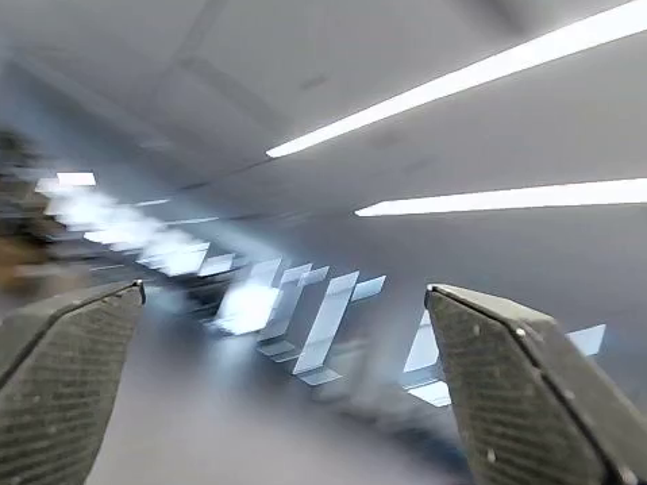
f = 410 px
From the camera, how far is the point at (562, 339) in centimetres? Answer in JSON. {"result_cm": 6.7}
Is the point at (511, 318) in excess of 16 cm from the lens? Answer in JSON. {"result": false}
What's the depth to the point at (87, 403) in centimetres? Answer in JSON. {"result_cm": 7.1}
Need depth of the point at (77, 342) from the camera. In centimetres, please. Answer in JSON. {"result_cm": 6.9}
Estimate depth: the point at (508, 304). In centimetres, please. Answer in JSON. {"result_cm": 7.9}
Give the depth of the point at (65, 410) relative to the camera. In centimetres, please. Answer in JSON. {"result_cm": 6.4}
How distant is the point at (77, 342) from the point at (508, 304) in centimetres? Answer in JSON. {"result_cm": 7.9}
